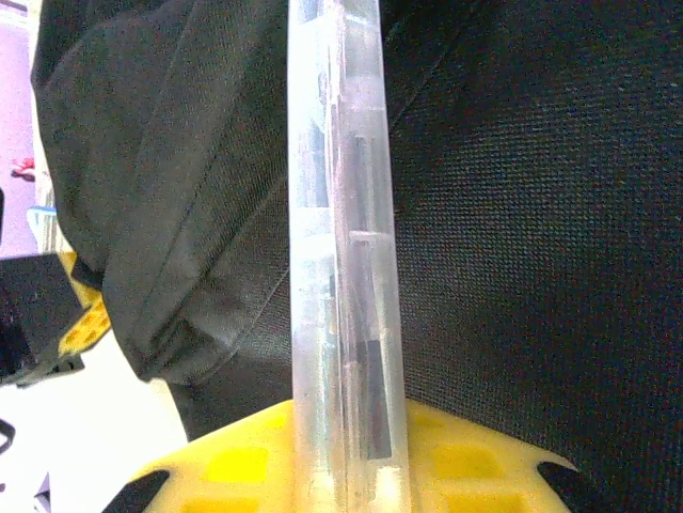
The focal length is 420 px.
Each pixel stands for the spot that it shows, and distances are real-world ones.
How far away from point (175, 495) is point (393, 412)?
0.03 meters

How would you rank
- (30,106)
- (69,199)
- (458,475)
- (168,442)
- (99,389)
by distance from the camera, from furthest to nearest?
(30,106)
(99,389)
(168,442)
(69,199)
(458,475)

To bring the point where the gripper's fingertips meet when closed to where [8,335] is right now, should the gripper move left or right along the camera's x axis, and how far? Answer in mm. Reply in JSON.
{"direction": "left", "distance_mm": 182}

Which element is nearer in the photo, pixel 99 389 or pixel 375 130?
pixel 375 130

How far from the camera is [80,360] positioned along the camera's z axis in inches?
10.87

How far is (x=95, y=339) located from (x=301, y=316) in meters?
0.24

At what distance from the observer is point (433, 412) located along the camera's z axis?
81 mm

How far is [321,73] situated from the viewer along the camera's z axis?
7.6cm

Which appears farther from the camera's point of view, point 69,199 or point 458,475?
point 69,199

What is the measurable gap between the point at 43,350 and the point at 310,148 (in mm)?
222

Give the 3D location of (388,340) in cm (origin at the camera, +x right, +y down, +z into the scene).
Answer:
(0.7, 1.3, 6.4)

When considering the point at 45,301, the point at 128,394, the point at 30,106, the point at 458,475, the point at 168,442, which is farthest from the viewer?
the point at 30,106

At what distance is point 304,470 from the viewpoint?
6.1 cm

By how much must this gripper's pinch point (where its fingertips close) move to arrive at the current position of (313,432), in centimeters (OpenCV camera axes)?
(-0.6, -1.0, -3.1)

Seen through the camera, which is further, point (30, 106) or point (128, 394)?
point (30, 106)

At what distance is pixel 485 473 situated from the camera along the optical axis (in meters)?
0.06

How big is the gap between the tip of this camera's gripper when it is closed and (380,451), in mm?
35

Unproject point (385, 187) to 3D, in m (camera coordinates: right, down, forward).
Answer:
(0.007, -0.012, 0.071)

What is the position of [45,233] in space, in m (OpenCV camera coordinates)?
(-0.396, -0.031, 0.544)

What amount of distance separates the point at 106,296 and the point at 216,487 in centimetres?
20.1

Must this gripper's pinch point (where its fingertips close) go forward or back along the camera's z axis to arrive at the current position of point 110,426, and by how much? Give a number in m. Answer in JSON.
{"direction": "forward", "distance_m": 0.328}

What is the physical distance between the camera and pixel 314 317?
6.5cm

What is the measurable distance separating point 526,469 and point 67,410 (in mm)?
607

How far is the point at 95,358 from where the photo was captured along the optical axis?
1.441ft

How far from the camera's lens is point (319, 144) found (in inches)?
2.82

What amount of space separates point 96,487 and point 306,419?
0.53m

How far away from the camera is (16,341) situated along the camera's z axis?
0.22 meters
